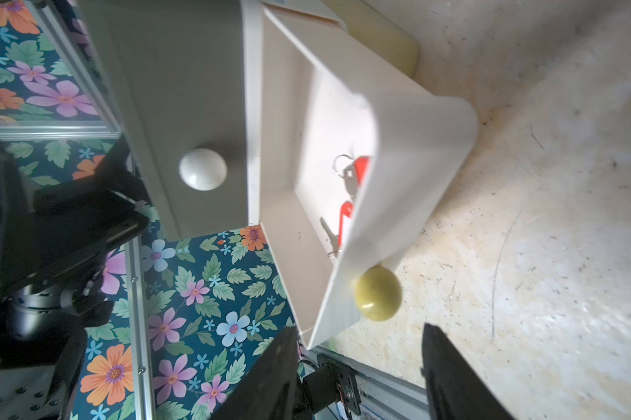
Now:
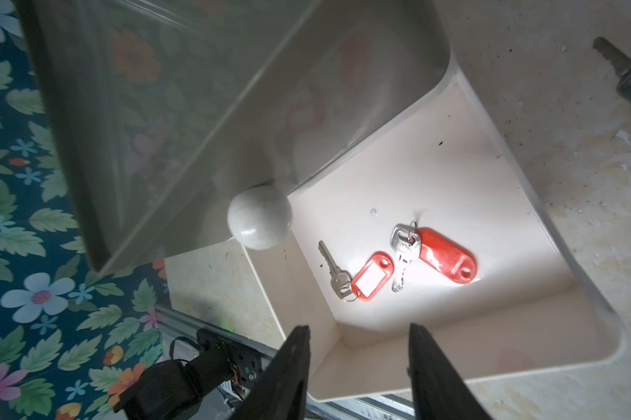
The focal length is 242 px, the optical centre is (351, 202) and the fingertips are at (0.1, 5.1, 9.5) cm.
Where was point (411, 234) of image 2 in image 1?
[353, 172]
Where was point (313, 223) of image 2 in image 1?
[313, 201]
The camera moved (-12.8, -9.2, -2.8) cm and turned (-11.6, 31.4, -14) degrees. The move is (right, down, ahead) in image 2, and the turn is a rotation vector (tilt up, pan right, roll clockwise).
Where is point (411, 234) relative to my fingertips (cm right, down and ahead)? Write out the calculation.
Same point in image 1: (353, 172)
Lens distortion: small
Without the rotation = (353, 172) rotated by (11.6, -31.4, 14) degrees = (220, 93)
Parallax in x = 220 - 411 = -191 px
Pixels from centre = 220 - 351 = -131 px
Depth = (focal length · move right - pixels from centre · move ahead) / parallax = (242 · (-12.8) - (-131) · (-2.8)) / (-191) = (-3097.6 - 366.8) / (-191) = -3464.4 / (-191) = 18.1 cm
Right of the camera = (x - centre x) · depth / focal length = (411 - 351) · 18.1 / 242 = 4.5 cm
Down from the camera = (y - centre y) · depth / focal length = (234 - 202) · 18.1 / 242 = 2.4 cm
Offset = (right, down, depth) - fingertips = (4.5, 2.4, 18.1) - (0.1, 5.1, 9.5) = (4.4, -2.7, 8.6) cm
Between the fingers? no
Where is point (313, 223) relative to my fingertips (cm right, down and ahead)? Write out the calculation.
Same point in image 1: (313, 201)
Lens distortion: small
Without the rotation = (313, 201) rotated by (11.6, -31.4, 14) degrees = (152, 110)
Parallax in x = 152 - 313 = -161 px
Pixels from centre = 152 - 351 = -199 px
Depth = (focal length · move right - pixels from centre · move ahead) / parallax = (242 · (-12.8) - (-199) · (-2.8)) / (-161) = (-3097.6 - 557.2) / (-161) = -3654.8 / (-161) = 22.7 cm
Right of the camera ≈ -3.6 cm
Down from the camera ≈ 1.8 cm
Offset = (right, down, depth) - fingertips = (-3.6, 1.8, 22.7) - (0.1, 5.1, 9.5) = (-3.7, -3.3, 13.2) cm
Between the fingers? no
